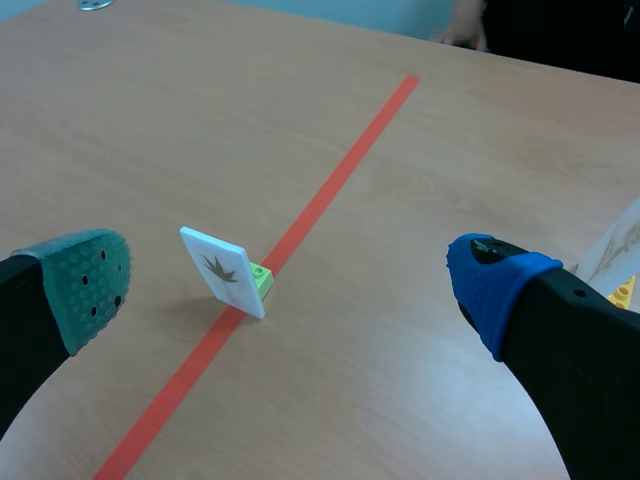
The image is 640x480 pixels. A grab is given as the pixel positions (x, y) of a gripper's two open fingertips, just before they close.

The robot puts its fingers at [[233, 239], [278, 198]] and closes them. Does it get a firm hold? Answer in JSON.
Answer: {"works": false, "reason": "misses"}

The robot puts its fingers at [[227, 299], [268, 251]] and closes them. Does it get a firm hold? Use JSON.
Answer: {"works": true}

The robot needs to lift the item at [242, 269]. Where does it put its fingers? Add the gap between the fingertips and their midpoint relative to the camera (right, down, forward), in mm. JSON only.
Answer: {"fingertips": [[199, 291], [240, 235]], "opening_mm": 57, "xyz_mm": [-84, 20, 311]}

